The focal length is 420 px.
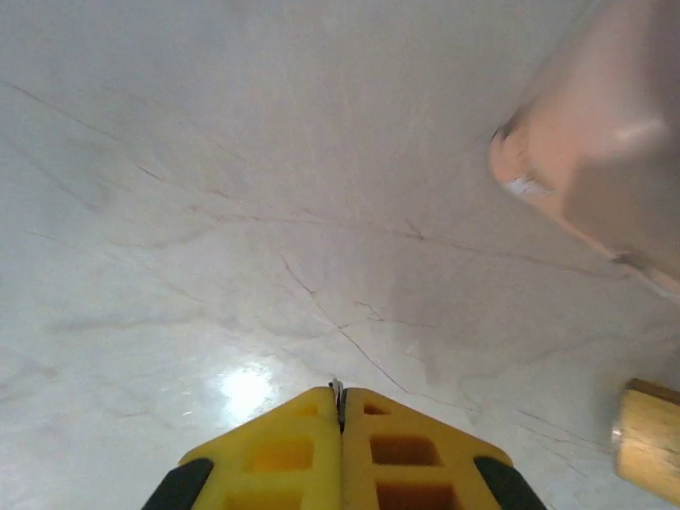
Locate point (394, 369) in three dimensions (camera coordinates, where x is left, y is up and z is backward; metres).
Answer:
(-0.020, -0.037, -0.137)

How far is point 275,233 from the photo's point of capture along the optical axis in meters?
0.138

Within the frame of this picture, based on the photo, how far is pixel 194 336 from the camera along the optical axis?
14.8cm

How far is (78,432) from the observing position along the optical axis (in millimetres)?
161

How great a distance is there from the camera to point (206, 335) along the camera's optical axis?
14.7 cm

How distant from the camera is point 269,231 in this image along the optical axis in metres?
0.139

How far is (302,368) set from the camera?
0.143m

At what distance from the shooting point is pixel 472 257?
0.129m

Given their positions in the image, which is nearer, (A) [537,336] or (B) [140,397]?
(A) [537,336]

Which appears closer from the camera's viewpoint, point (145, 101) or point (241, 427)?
point (241, 427)

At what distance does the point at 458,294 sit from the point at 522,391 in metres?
0.037

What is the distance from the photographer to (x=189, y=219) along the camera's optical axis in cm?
14.3

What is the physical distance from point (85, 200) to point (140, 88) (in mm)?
44

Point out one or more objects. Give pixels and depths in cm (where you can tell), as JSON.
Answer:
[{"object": "key", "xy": [337, 390]}, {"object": "pink tin", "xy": [595, 139]}, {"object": "brass-gold padlock", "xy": [648, 440], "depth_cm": 11.2}]

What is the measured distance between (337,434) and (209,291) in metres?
0.088

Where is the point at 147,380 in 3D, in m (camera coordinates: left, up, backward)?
(0.069, -0.046, -0.153)

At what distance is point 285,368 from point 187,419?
44 millimetres

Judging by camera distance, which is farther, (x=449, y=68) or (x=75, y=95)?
(x=75, y=95)
